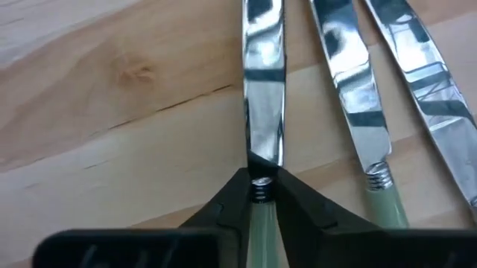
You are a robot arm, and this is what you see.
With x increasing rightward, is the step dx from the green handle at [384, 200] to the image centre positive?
No.
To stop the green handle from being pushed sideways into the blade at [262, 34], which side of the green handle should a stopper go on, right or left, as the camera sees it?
Left.
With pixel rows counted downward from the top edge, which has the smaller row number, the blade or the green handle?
The blade.
